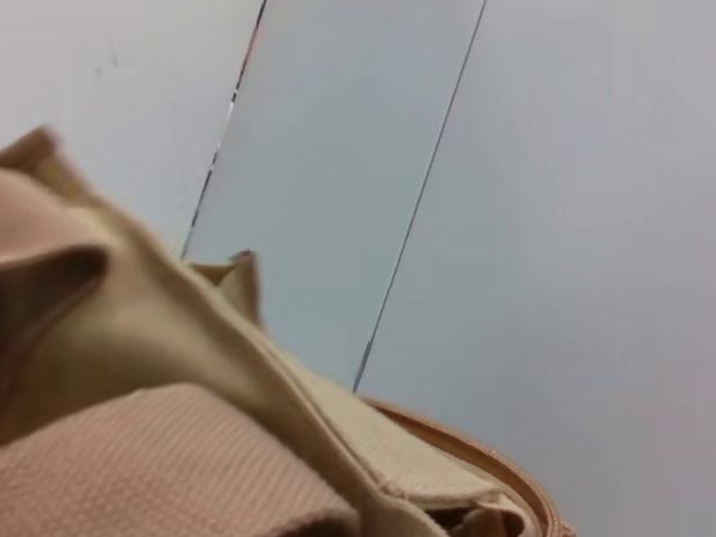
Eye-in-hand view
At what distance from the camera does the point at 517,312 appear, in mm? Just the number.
577

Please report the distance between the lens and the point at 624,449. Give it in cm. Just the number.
49.8

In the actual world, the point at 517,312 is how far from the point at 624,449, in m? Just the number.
0.135

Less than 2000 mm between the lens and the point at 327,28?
yes

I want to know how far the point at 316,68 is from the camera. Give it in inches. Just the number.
33.1

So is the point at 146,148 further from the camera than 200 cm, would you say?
no

